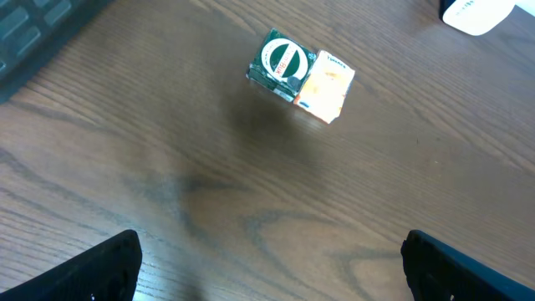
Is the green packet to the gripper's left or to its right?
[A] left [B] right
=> [B]
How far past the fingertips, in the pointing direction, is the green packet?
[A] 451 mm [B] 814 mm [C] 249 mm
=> [C]
